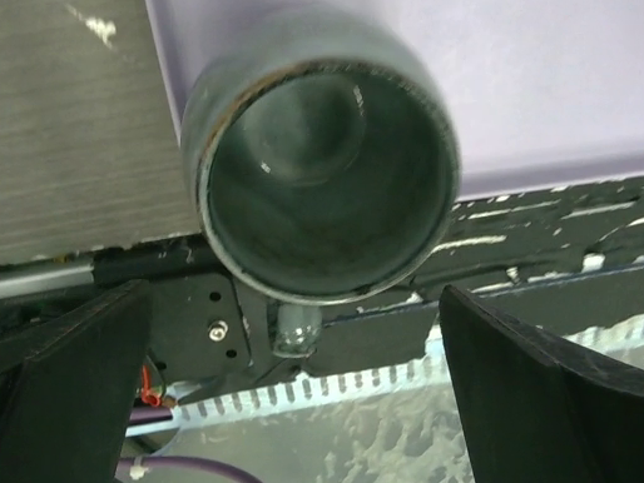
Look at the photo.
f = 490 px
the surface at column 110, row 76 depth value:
7.9 inches
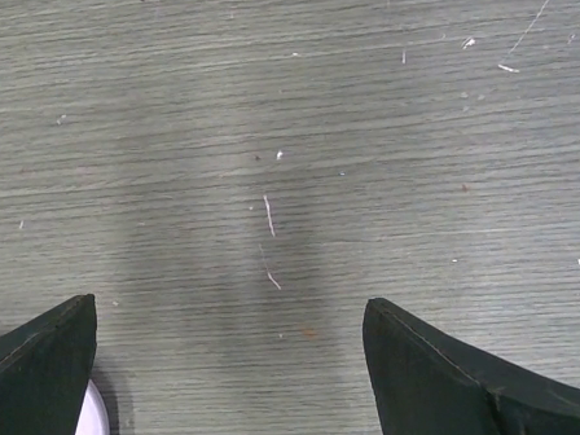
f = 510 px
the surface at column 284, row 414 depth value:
8.0 inches
